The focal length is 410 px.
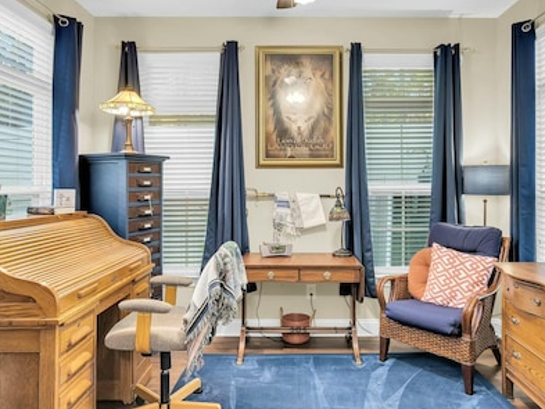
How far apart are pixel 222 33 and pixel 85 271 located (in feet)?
8.09

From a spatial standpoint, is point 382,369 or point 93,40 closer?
point 382,369

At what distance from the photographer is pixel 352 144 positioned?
3510mm

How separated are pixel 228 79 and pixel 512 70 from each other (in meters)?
2.28

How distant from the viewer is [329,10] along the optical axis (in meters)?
3.47

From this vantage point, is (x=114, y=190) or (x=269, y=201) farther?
(x=269, y=201)

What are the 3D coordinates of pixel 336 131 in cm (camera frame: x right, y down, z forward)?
(57, -65, 362)

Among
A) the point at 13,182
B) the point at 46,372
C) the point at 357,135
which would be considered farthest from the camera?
the point at 357,135

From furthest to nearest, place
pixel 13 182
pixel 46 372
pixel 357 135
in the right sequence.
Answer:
pixel 357 135, pixel 13 182, pixel 46 372

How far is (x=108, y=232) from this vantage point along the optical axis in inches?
111

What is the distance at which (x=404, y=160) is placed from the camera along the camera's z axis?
12.0 ft

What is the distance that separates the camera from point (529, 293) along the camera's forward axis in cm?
229

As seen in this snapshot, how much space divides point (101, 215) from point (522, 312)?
2.82 metres

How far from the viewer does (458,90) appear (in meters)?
3.46

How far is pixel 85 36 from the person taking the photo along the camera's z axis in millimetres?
3641

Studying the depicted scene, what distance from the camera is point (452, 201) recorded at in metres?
3.41

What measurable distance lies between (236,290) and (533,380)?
1734mm

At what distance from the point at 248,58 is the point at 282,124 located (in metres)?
0.64

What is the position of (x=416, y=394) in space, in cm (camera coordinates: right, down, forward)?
(91, 119, 257)

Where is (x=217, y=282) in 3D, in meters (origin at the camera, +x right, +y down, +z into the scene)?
(-0.28, 0.39, 2.13)

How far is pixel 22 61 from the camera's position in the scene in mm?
2906

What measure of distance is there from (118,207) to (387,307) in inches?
80.9

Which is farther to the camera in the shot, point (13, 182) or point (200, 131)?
point (200, 131)
